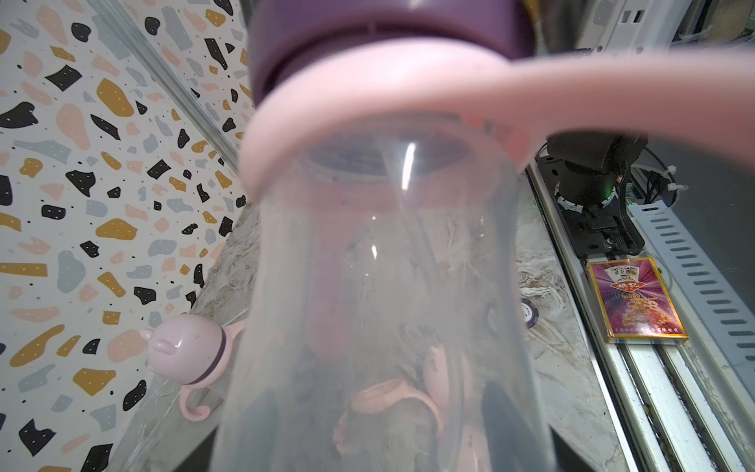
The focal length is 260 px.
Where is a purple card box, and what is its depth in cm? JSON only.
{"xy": [637, 303], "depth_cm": 29.6}
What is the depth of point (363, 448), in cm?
6.4
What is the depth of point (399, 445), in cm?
6.5
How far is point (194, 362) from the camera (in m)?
0.28
